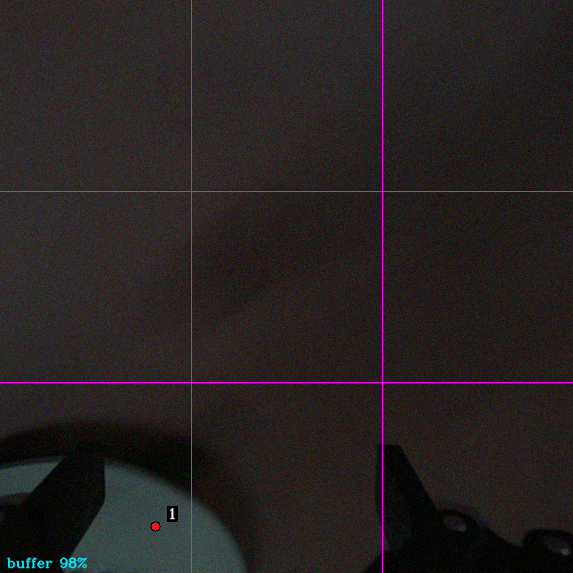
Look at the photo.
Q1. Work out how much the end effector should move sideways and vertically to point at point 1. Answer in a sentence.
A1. Correction is 5.7 cm to the left and 8.2 cm down.

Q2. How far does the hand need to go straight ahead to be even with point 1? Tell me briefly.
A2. Something like 9.5 cm.

